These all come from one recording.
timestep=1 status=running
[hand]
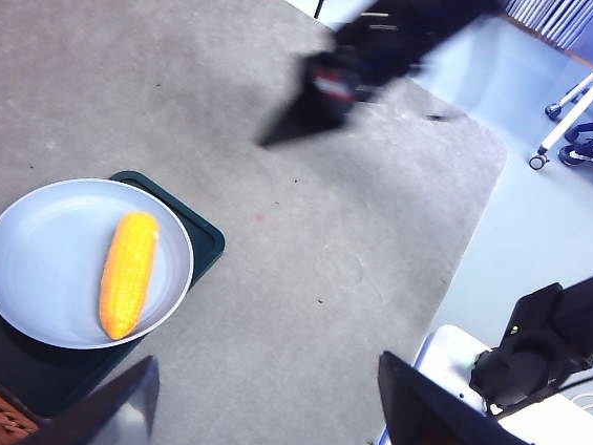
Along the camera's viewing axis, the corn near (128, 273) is 481 mm out.
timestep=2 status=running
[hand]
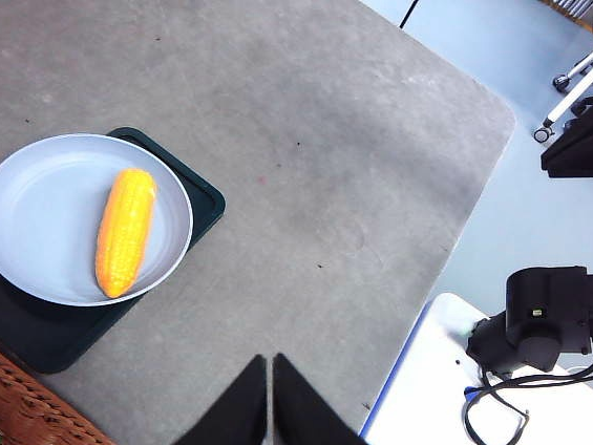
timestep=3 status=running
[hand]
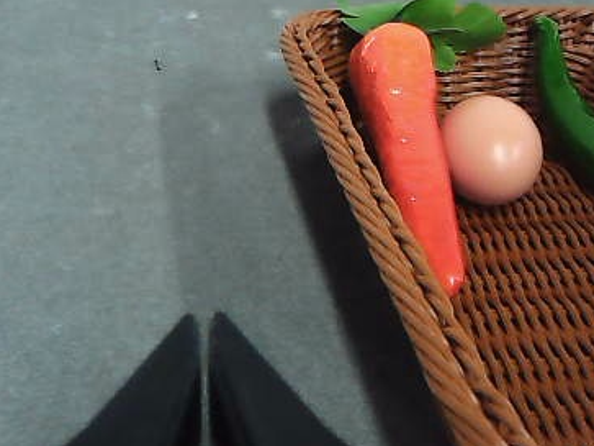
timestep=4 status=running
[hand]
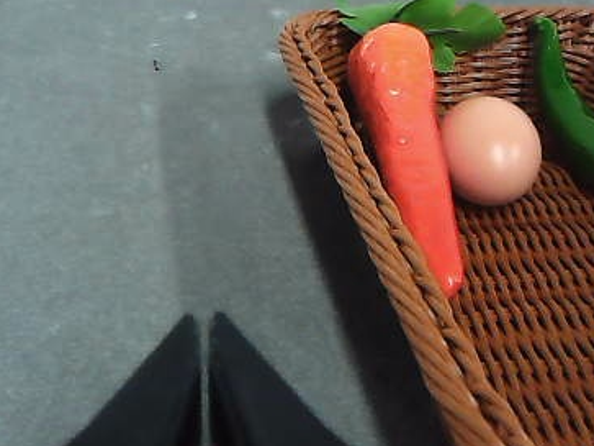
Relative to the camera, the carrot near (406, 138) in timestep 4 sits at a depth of 314 mm.
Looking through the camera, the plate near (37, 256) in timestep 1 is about 504 mm away.
